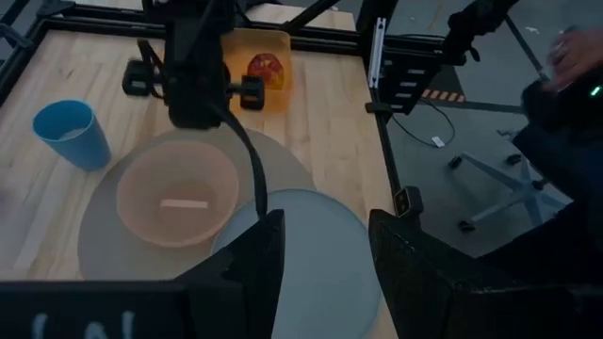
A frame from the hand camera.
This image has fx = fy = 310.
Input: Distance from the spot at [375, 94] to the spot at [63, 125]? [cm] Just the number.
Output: 60.5
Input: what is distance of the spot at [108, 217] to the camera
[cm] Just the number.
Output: 47.3
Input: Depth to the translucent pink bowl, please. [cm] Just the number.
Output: 50.8
